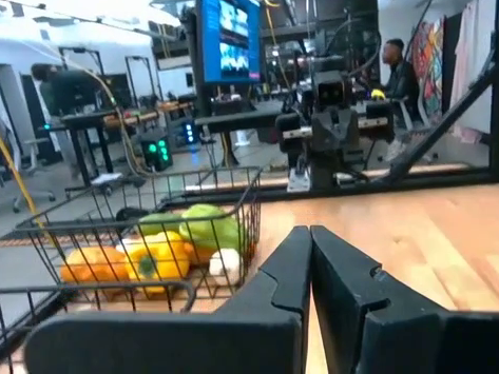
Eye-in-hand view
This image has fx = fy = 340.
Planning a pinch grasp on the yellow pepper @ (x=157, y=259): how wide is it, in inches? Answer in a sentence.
The real-world width of the yellow pepper @ (x=157, y=259) is close to 3.0 inches.
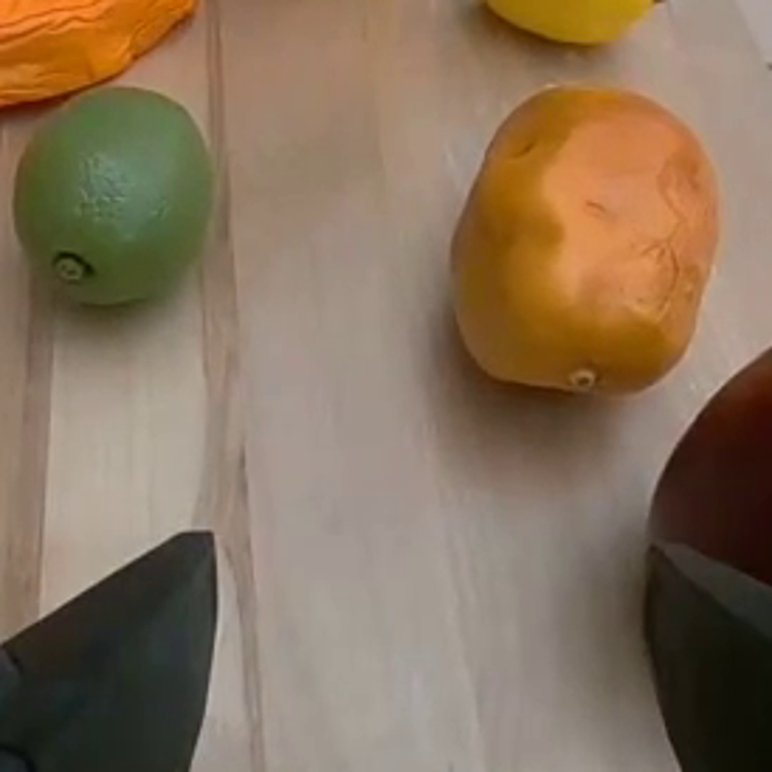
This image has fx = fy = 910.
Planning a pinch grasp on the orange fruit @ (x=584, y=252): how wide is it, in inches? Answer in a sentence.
The real-world width of the orange fruit @ (x=584, y=252) is close to 2.2 inches.
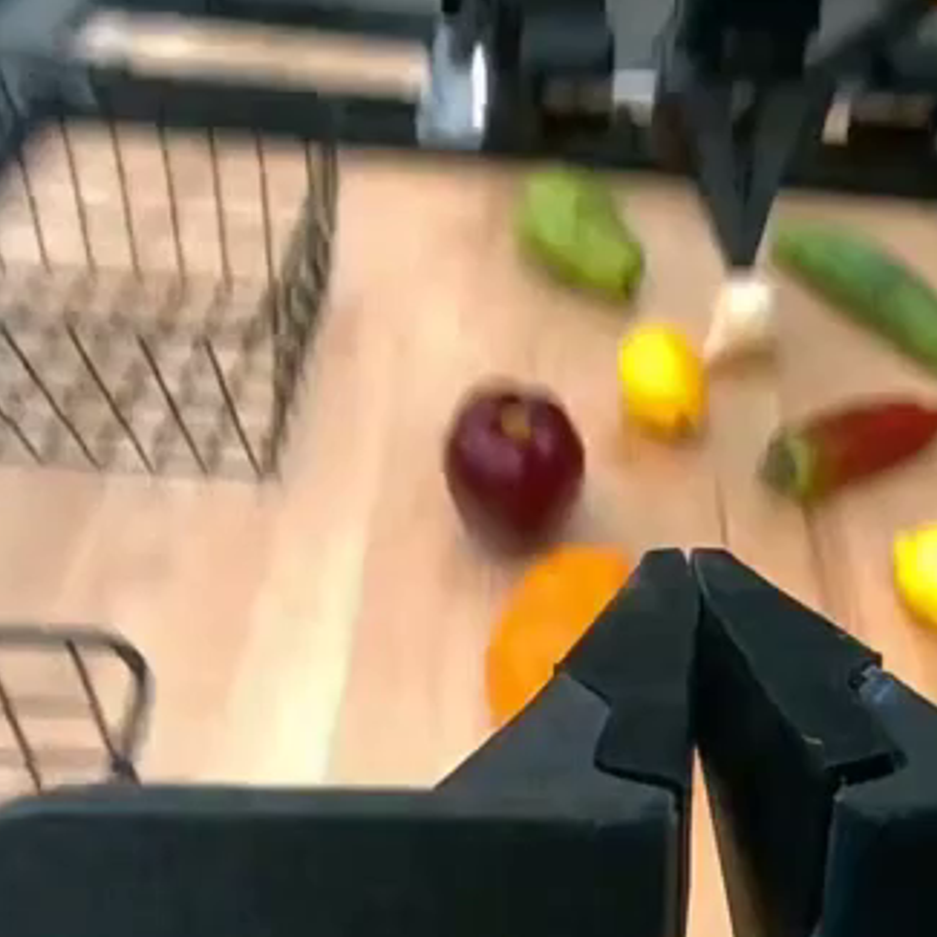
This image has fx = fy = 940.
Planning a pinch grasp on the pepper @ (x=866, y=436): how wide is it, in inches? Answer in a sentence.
The real-world width of the pepper @ (x=866, y=436) is close to 1.6 inches.
